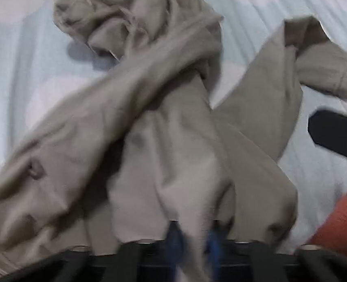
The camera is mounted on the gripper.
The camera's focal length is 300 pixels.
Looking at the taupe long-sleeved garment at pixel (163, 111) and the spot at (320, 7), the camera sits closer to the taupe long-sleeved garment at pixel (163, 111).
In camera coordinates, the spot at (25, 57) has a depth of 27.1 cm.
Weighing the spot at (134, 61) against the spot at (331, 264) for camera distance, the nearer is the spot at (331, 264).
The spot at (267, 139) lies at roughly 22.3 cm from the camera.
